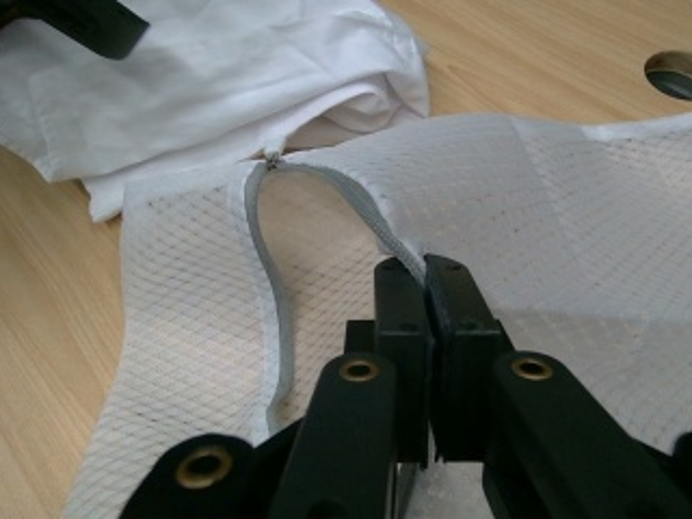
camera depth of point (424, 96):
289 mm
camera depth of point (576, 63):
319 mm
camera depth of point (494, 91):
312 mm
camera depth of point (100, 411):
231 mm
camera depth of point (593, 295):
224 mm
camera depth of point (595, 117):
294 mm
